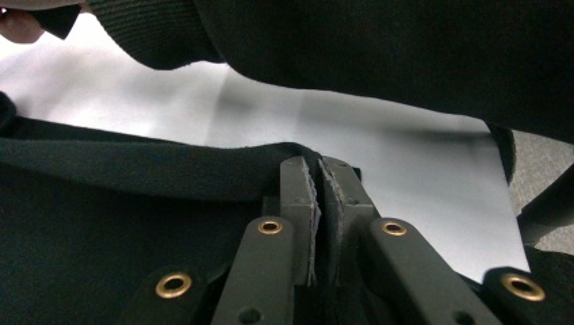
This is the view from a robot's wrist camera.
What's the distance to the surface at (447, 267) from the camera position in cm?
About 5.8 cm.
Farther one, the fabric at (203, 159) or the surface at (60, 50)?
The surface at (60, 50).
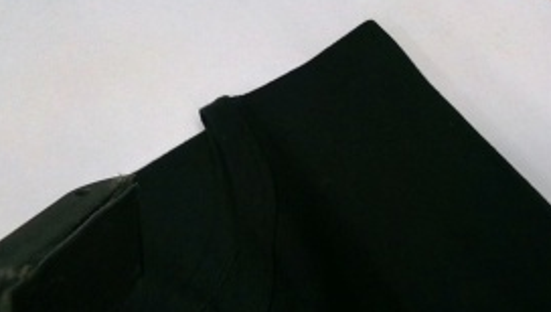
What's the distance to the surface at (432, 45) from the camera position in cm?
About 23.1 cm.
Farther one, the surface at (69, 203) or the cloth at (369, 248)?
The cloth at (369, 248).
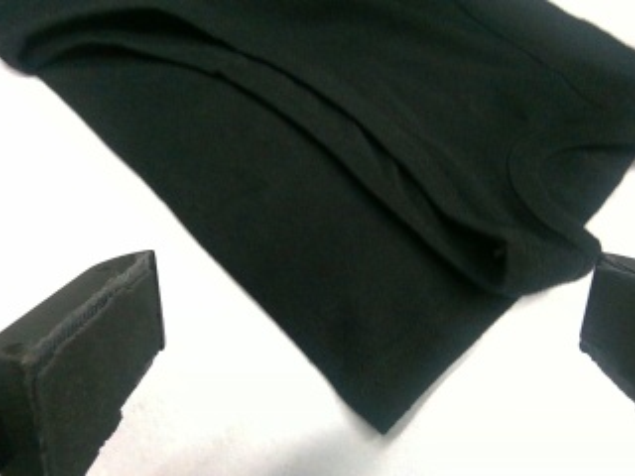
What's the distance to the surface at (624, 282) from the camera position in cm?
About 7.6 cm.
Farther one, the surface at (487, 433) or the surface at (124, 24)?
The surface at (124, 24).
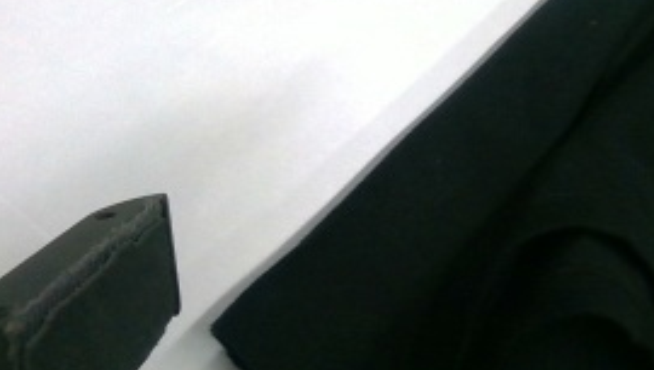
What's the distance to the surface at (541, 51) from the camera position in cm?
About 18.6 cm.
Farther one, the surface at (534, 325) or the surface at (601, 155)?
The surface at (601, 155).
